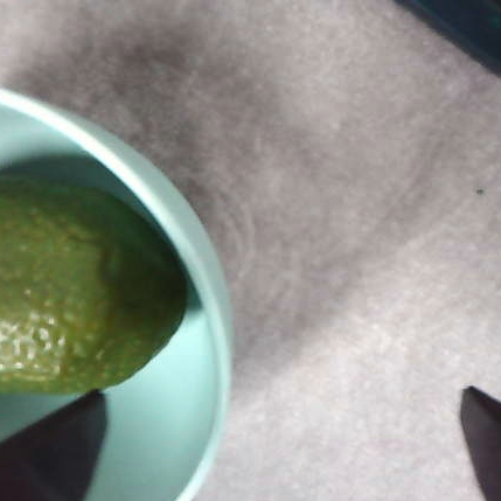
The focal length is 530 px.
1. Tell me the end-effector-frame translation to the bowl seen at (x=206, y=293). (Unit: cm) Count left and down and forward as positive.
(1.6, -3.3, -1.1)
